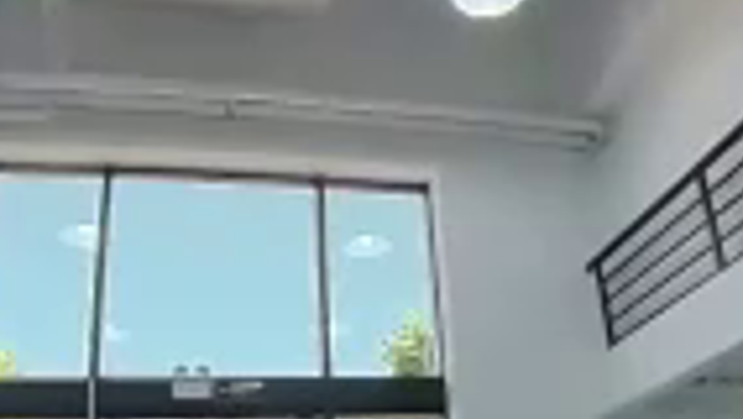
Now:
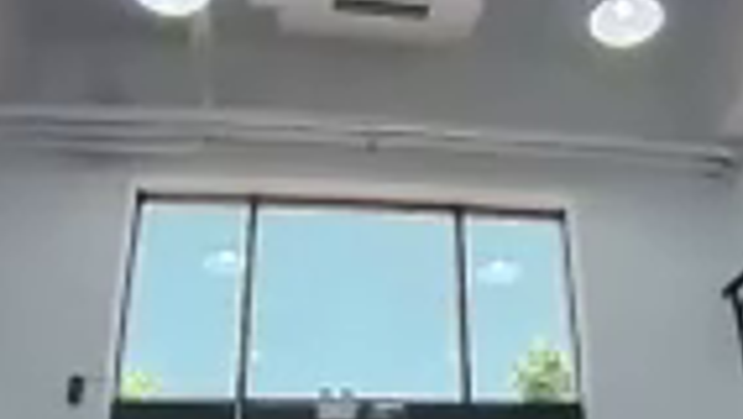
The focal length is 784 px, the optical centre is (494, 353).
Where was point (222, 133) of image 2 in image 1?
[76, 101]
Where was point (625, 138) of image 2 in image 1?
[489, 111]
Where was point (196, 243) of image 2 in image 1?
[49, 215]
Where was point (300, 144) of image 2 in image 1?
[157, 113]
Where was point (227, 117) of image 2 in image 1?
[81, 85]
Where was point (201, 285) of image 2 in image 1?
[54, 259]
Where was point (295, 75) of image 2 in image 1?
[151, 42]
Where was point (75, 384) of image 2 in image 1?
out of view
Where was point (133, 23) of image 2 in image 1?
out of view
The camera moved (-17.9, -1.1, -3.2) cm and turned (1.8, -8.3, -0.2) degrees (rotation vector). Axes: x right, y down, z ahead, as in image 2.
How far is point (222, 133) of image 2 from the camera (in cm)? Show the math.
Same point in image 1: (76, 101)
Lens distortion: too large to triangulate
Depth by eye: about 531.0 cm
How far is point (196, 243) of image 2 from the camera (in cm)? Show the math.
Same point in image 1: (49, 215)
Lens distortion: too large to triangulate
Depth by eye: about 546.0 cm
